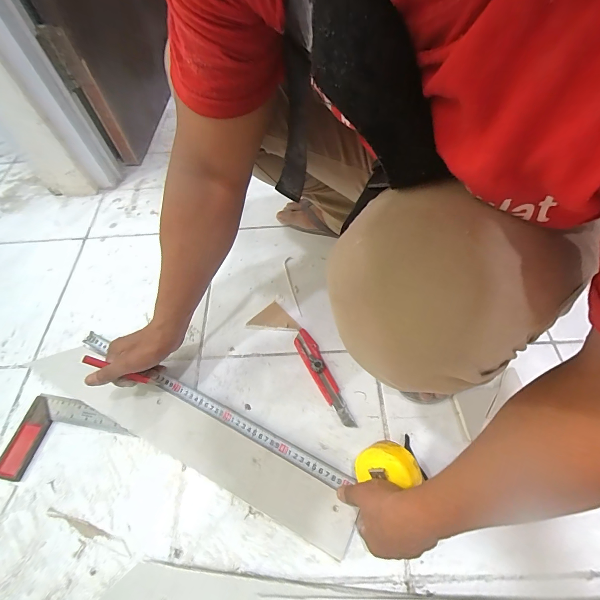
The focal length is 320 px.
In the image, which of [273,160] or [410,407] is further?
[410,407]

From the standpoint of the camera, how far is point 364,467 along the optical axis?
40.2cm

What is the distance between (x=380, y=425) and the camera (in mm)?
482

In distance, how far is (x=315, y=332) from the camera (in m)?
0.572

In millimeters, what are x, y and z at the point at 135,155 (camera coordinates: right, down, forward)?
(-415, -363, 811)

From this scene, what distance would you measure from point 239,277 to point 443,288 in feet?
1.637

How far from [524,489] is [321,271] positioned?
1.519ft

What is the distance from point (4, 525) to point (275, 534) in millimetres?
368

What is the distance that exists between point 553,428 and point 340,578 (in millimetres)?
331

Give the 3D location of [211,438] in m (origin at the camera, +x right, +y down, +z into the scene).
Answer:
(-0.131, 0.204, 0.474)

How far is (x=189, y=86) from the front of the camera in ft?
0.965

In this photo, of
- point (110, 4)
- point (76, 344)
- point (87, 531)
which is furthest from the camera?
point (110, 4)

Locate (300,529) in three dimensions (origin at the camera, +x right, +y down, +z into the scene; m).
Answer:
(0.001, 0.293, 0.410)

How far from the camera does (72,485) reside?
0.456 metres

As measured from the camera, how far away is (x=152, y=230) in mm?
718

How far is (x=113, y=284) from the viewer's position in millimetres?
639

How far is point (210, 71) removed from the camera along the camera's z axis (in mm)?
276

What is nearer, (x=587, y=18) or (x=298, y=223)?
(x=587, y=18)

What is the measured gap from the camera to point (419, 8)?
0.166m

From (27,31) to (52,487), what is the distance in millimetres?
746

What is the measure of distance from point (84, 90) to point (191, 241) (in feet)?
1.851

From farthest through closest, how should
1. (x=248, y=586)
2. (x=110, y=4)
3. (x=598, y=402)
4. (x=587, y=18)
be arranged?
1. (x=110, y=4)
2. (x=248, y=586)
3. (x=598, y=402)
4. (x=587, y=18)
